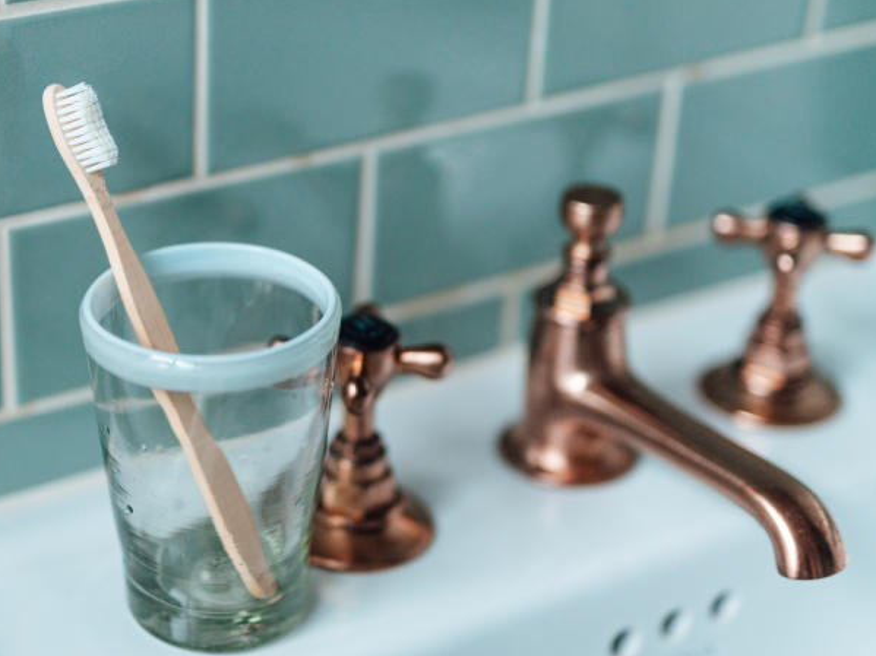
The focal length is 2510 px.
The distance between the camera and pixel (335, 589) comes out to 34.7in.
Measured point to point, the copper faucet at pixel (629, 412) and pixel (550, 56) are 5.6in apart.
In this photo, of the light blue rim of glass at pixel (221, 363) and the copper faucet at pixel (629, 412), the more distant one is the copper faucet.
The distance between the lens and the glass tumbler at pixel (243, 409) is 31.3in.
distance from the copper cross handle at pixel (361, 456) to the light blue rim of glass at pixel (221, 363) is roughly 5.1in
